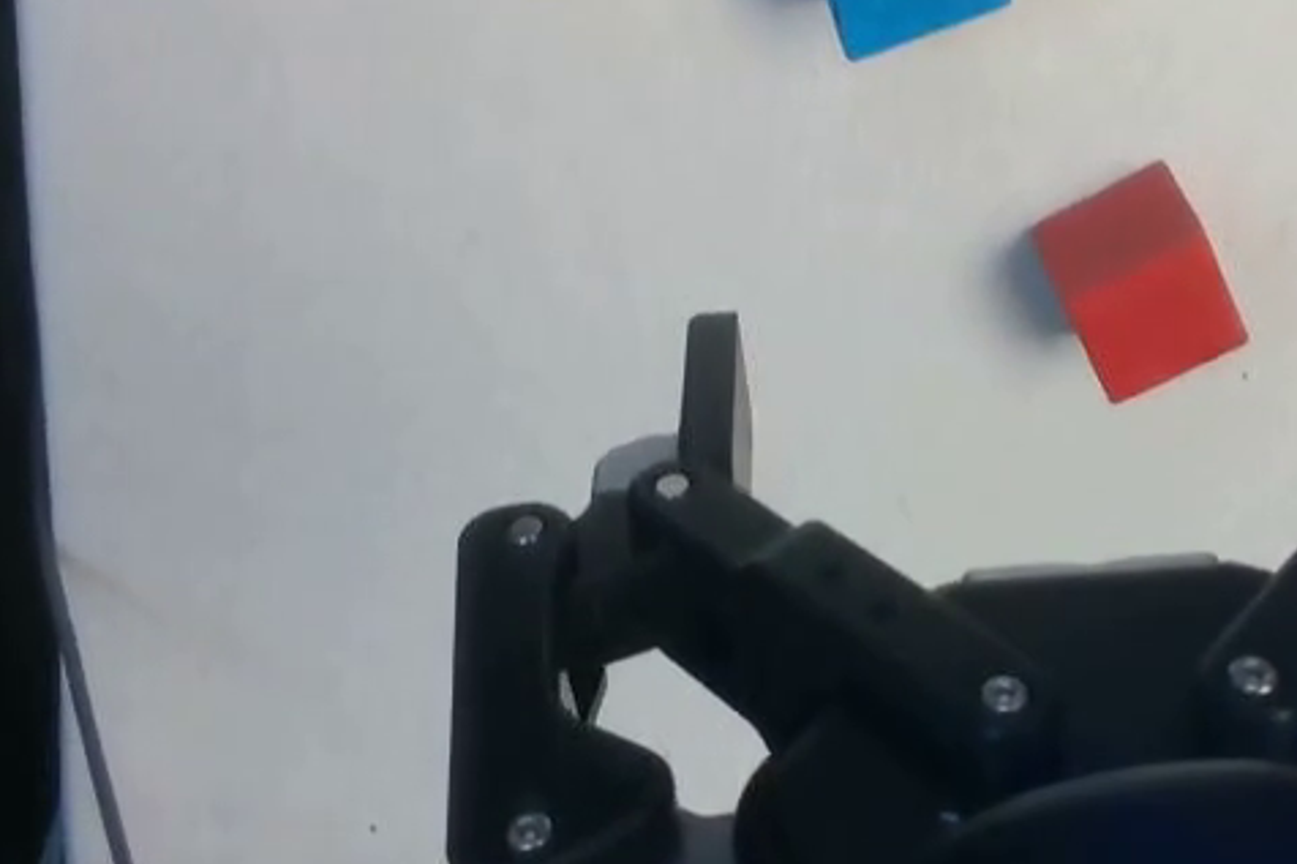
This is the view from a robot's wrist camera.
Is the red cube at (1140, 284) wider than what fits between fingers that open to 7 centimeters?
No.
Is it left or right that the red cube at (1140, 284) needs to move in order to be horizontally centred in the image?
Left.
